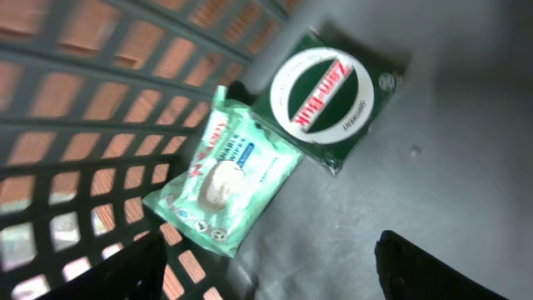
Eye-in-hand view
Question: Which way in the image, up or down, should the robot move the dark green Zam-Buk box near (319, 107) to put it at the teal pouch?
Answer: down

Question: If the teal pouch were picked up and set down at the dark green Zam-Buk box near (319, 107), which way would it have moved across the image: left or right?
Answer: right

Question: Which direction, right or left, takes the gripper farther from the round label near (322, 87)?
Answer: left

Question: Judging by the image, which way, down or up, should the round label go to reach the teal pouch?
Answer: down

